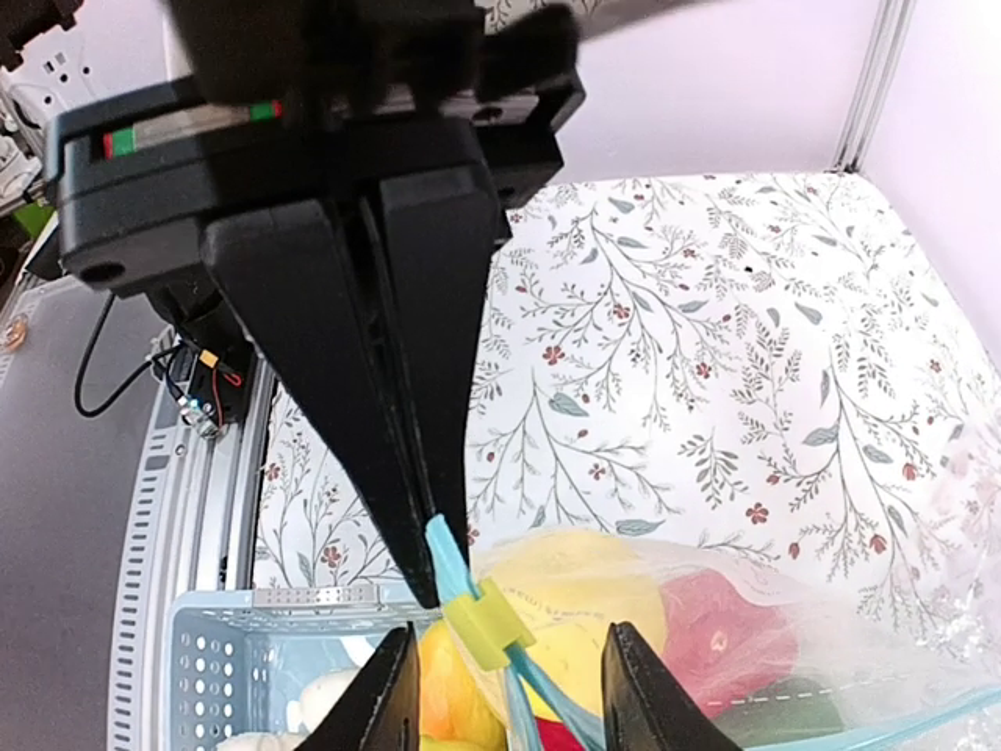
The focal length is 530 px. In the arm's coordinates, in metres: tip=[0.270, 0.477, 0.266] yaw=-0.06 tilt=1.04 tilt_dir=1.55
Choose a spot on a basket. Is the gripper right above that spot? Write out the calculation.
Basket: pixel (244, 650)
Spot straight below the gripper: (509, 644)
Error right in the picture: about -0.211 m
Error up in the picture: about 0.009 m
Picture right, in the arm's axes = (cos(yaw), sin(yaw)) = (cos(-0.06), sin(-0.06)) = (0.998, -0.060)
Picture up, in the arm's axes = (-sin(yaw), cos(yaw)) = (0.060, 0.998)
Move = error right * picture right + error up * picture up = -0.211 * (0.998, -0.060) + 0.009 * (0.060, 0.998) = (-0.210, 0.022) m
Goal = tip + move = (0.270, 0.477) + (-0.210, 0.022) = (0.060, 0.499) m
Distance to move = sqrt((-0.210)^2 + 0.022^2) = 0.211 m
Lined up (within 0.02 m)? 0.211 >= 0.02, so no
